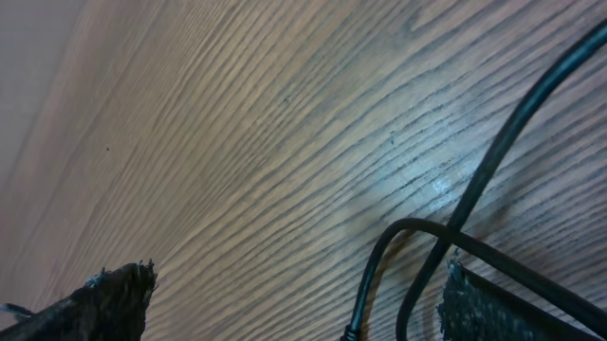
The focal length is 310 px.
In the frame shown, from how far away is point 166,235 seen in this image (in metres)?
0.269

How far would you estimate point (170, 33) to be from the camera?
281mm

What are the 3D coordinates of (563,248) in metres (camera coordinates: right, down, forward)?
(0.101, 0.031, 0.117)

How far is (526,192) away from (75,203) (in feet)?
1.519

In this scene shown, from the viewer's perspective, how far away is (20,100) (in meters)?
0.475

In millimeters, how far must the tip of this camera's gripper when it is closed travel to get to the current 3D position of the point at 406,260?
77

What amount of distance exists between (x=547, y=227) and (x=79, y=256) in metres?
0.456

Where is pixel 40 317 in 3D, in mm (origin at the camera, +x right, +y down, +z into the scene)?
(-51, 29, 60)

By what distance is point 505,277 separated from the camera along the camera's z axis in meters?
0.128

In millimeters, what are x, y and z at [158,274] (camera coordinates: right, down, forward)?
(-127, 94, 273)

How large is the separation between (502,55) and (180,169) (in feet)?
0.770

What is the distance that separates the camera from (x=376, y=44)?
165mm

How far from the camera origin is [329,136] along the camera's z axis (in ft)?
0.588

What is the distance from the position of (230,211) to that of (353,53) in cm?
13.5

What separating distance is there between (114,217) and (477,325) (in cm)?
34.8

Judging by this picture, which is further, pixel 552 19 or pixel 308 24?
pixel 308 24

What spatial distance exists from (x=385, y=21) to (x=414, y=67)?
0.032 metres

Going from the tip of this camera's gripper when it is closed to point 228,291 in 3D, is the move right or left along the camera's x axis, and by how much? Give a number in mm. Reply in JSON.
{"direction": "left", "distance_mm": 53}

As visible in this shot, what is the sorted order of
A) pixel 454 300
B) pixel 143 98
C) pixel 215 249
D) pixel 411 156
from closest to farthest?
1. pixel 454 300
2. pixel 411 156
3. pixel 215 249
4. pixel 143 98

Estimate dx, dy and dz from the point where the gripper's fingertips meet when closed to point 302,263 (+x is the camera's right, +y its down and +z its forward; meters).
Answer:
(0.001, 0.022, 0.091)

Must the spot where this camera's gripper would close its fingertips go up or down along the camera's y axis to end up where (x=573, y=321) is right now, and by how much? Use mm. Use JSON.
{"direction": "down", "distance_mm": 23}

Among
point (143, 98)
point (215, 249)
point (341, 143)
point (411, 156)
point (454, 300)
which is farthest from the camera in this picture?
point (143, 98)

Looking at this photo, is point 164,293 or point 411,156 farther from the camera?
point 164,293

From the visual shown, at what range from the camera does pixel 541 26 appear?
4.89 inches

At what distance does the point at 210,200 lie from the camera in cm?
23.8

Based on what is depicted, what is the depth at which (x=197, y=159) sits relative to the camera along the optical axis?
248 mm

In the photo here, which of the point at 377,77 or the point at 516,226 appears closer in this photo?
the point at 516,226
